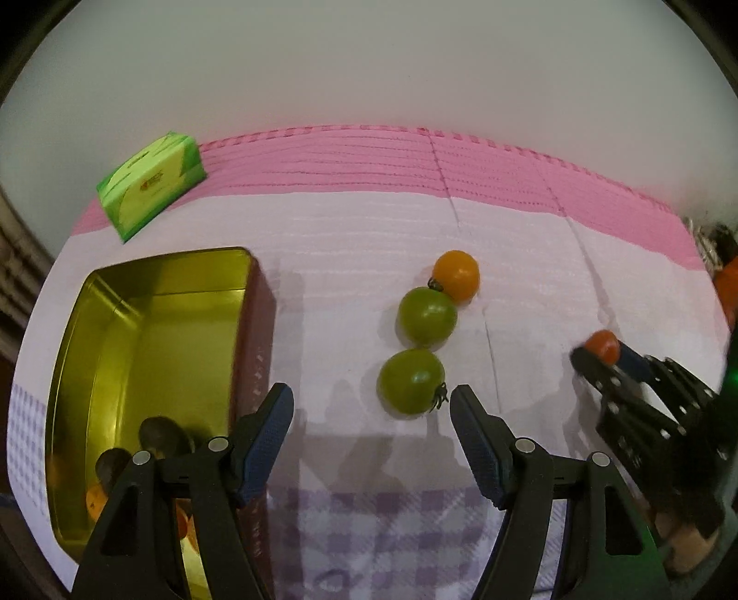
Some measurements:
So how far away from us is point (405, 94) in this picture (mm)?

approximately 281 millimeters

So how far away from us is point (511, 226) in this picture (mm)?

approximately 238 millimeters

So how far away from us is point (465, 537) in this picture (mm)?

approximately 118 millimeters

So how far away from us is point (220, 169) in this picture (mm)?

approximately 286 millimeters

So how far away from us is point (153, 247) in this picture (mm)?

approximately 222 millimeters

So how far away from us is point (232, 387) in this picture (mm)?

approximately 116 millimeters

